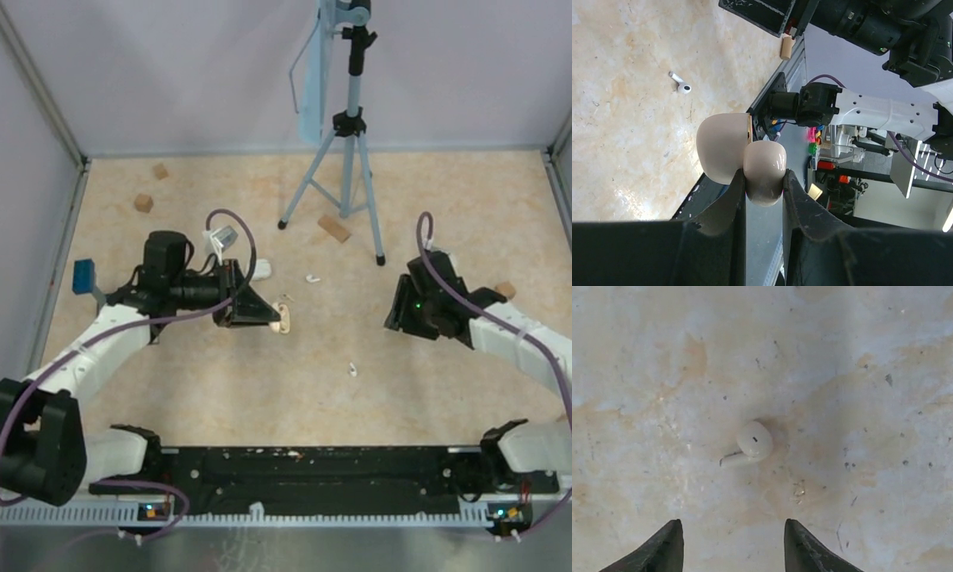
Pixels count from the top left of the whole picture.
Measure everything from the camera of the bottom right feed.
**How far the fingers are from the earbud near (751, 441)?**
2.0in

